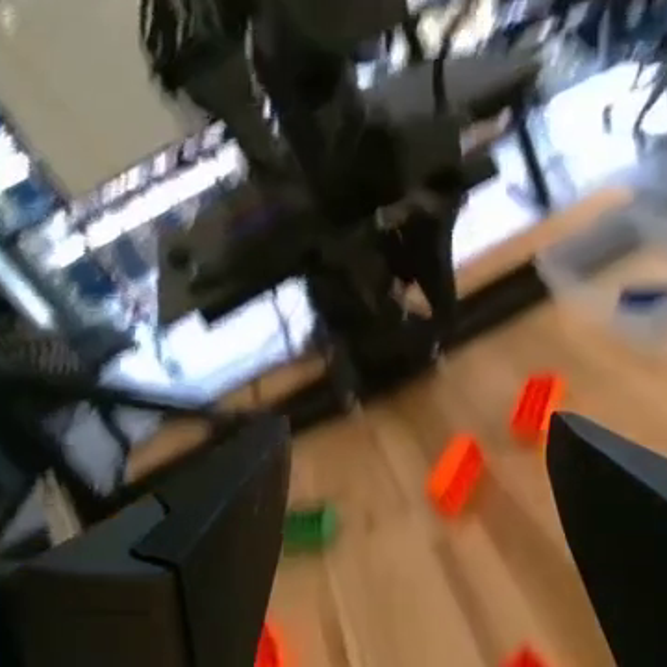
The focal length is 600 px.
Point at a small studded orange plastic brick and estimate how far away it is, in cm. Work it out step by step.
Position in the image: (458, 469)
Opposite edges: (437, 506), (475, 442)
Size in pixels = √((475 - 437)² + (506 - 442)²) = 74 px
Physical size ≈ 6.5 cm
Depth = focal length · physical size / size in pixels = 600 · 6.5 / 74 = 52.7 cm
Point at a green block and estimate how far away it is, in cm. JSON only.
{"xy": [310, 525], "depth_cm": 54.0}
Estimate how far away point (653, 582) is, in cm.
7.4
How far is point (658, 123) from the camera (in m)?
3.136
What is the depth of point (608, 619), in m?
0.085
